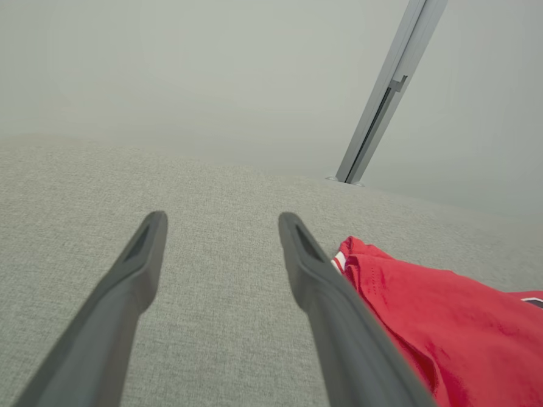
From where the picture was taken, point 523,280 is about 35cm away.
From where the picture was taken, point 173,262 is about 24cm away.
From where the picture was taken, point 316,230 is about 32cm away.
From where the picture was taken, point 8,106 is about 67cm away.
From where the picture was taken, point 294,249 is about 9cm away.
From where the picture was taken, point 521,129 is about 73cm away.
